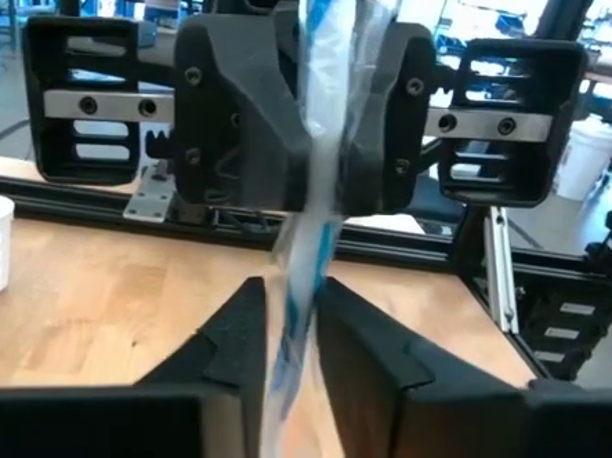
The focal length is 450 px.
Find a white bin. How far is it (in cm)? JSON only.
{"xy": [594, 138], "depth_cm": 338.4}
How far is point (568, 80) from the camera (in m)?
0.149
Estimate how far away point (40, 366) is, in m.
0.348
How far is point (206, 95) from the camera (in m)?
0.135
